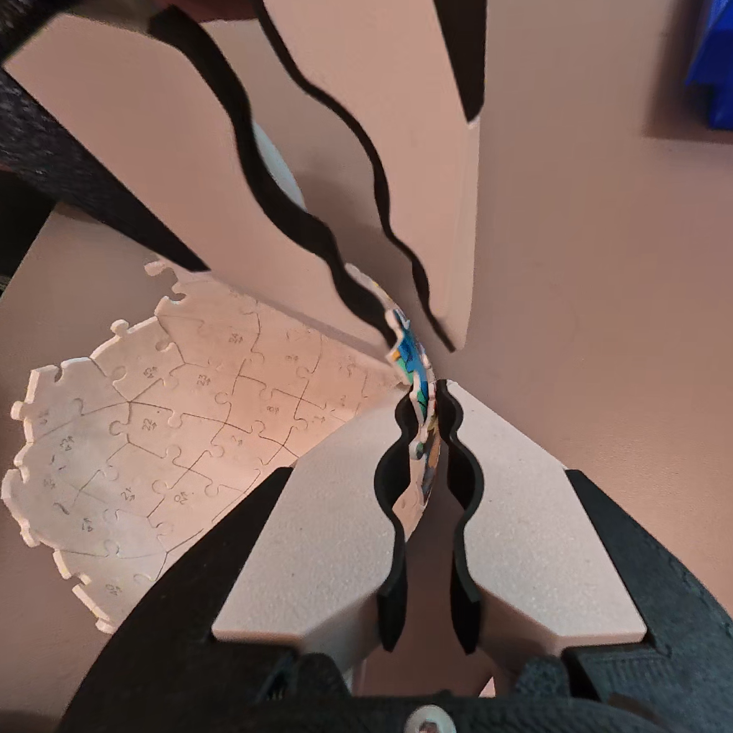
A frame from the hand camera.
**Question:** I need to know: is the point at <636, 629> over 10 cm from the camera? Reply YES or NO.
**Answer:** NO

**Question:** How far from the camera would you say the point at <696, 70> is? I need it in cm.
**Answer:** 20 cm

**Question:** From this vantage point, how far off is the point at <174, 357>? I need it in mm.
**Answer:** 194 mm

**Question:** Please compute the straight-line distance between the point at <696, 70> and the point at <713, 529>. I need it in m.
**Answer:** 0.20 m

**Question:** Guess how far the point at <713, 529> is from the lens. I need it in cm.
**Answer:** 16 cm

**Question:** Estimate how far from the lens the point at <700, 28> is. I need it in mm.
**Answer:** 208 mm

